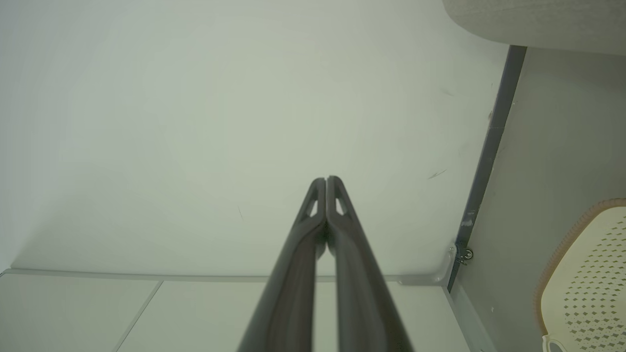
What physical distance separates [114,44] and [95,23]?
60 millimetres

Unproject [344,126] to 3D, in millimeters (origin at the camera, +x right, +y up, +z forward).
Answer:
(99, 154, 794)

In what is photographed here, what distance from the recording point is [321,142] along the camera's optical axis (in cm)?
81.8

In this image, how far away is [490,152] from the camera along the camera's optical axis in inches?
32.27

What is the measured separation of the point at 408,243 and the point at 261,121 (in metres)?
0.762

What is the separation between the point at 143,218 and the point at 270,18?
852mm

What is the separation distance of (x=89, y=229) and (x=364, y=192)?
1.126 metres

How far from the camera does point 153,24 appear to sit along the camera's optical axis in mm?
658

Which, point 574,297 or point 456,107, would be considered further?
point 456,107

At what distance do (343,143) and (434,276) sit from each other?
0.755 meters

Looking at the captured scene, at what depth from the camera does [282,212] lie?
946mm

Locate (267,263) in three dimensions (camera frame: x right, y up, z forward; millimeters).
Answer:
(-202, -386, 1071)

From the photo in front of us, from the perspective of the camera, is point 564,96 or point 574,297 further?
point 564,96

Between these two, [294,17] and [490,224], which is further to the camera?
[490,224]

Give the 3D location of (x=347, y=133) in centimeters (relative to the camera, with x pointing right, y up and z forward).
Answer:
(10.8, 13.4, 80.3)

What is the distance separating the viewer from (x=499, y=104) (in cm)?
74.9

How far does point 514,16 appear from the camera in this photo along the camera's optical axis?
32.8 centimetres

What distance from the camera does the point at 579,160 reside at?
54.3cm

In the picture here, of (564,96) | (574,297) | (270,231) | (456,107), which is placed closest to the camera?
(574,297)

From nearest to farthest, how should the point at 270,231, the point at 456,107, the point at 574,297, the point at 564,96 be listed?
the point at 574,297 → the point at 564,96 → the point at 456,107 → the point at 270,231

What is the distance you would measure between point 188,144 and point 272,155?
10.80 inches

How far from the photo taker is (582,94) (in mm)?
538

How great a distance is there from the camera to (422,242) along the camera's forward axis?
101.8 centimetres
